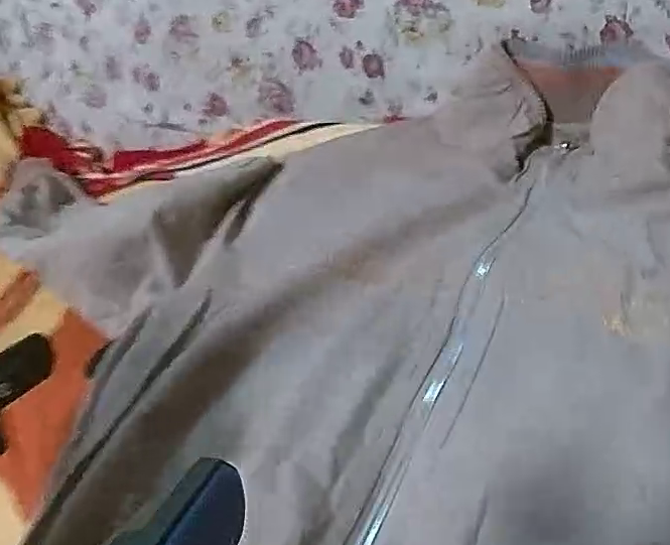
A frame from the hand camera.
The distance from the camera to point <574, 140> is 40 cm.
Comparing how far point <666, 333> and point <227, 139> are from the camera, the farther is point <227, 139>.
Going straight from point <221, 345> to point <640, 7> covers 36 cm.
Of point <20, 145> and point <413, 219>, nearest the camera position is point <413, 219>.
The estimated depth of point <221, 345> from the camera is 34 cm.
From the viewpoint of this photo, point <640, 7> is 37 cm away.
